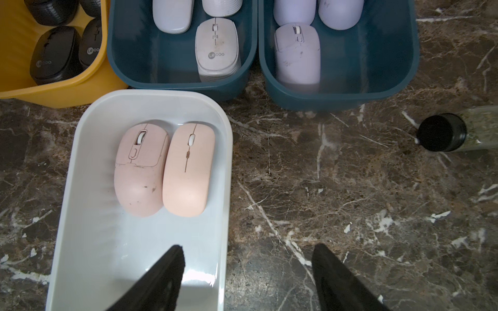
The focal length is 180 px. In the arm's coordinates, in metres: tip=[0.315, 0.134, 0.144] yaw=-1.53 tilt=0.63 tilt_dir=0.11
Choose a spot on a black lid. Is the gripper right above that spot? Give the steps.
Black lid: at (441, 133)
Going straight down, the gripper lands at: (253, 214)
Error right in the picture ≈ 0.219 m
Error up in the picture ≈ 0.093 m
Picture right, in the arm's axes = (cos(yaw), sin(yaw)) = (cos(-1.53), sin(-1.53)) = (0.041, -0.999)
Picture up, in the arm's axes = (-sin(yaw), cos(yaw)) = (0.999, 0.041)
Move = error right × picture right + error up × picture up = 0.219 × (0.041, -0.999) + 0.093 × (0.999, 0.041) = (0.102, -0.215) m
Target = tip + move = (0.315, 0.134) + (0.102, -0.215) = (0.417, -0.081) m
Length of the move = √(0.102² + (-0.215)²) = 0.238 m
Lined up (within 0.02 m)? 0.238 ≥ 0.02, so no
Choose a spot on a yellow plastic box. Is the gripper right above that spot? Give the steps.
Yellow plastic box: at (76, 91)
Going straight down, the gripper lands at: (253, 214)
Error right in the picture ≈ -0.206 m
Error up in the picture ≈ 0.134 m
Picture right, in the arm's axes = (cos(yaw), sin(yaw)) = (cos(-1.53), sin(-1.53)) = (0.041, -0.999)
Picture up, in the arm's axes = (-sin(yaw), cos(yaw)) = (0.999, 0.041)
Move = error right × picture right + error up × picture up = -0.206 × (0.041, -0.999) + 0.134 × (0.999, 0.041) = (0.125, 0.211) m
Target = tip + move = (0.315, 0.134) + (0.125, 0.211) = (0.440, 0.345) m
Length of the move = √(0.125² + 0.211²) = 0.245 m
Lined up (within 0.02 m)? 0.245 ≥ 0.02, so no
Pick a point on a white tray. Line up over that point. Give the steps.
White tray: at (109, 245)
Going straight down, the gripper lands at: (253, 214)
Error right in the picture ≈ -0.177 m
Error up in the picture ≈ -0.036 m
Picture right, in the arm's axes = (cos(yaw), sin(yaw)) = (cos(-1.53), sin(-1.53)) = (0.041, -0.999)
Picture up, in the arm's axes = (-sin(yaw), cos(yaw)) = (0.999, 0.041)
Move = error right × picture right + error up × picture up = -0.177 × (0.041, -0.999) + (-0.036) × (0.999, 0.041) = (-0.043, 0.175) m
Target = tip + move = (0.315, 0.134) + (-0.043, 0.175) = (0.272, 0.309) m
Length of the move = √((-0.043)² + 0.175²) = 0.180 m
Lined up before moving (within 0.02 m)? 0.180 ≥ 0.02, so no
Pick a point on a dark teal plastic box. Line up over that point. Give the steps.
Dark teal plastic box: at (371, 54)
Going straight down, the gripper lands at: (253, 214)
Error right in the picture ≈ 0.158 m
Error up in the picture ≈ 0.200 m
Picture right, in the arm's axes = (cos(yaw), sin(yaw)) = (cos(-1.53), sin(-1.53)) = (0.041, -0.999)
Picture up, in the arm's axes = (-sin(yaw), cos(yaw)) = (0.999, 0.041)
Move = error right × picture right + error up × picture up = 0.158 × (0.041, -0.999) + 0.200 × (0.999, 0.041) = (0.206, -0.150) m
Target = tip + move = (0.315, 0.134) + (0.206, -0.150) = (0.521, -0.016) m
Length of the move = √(0.206² + (-0.150)²) = 0.255 m
Lined up before moving (within 0.02 m)? 0.255 ≥ 0.02, so no
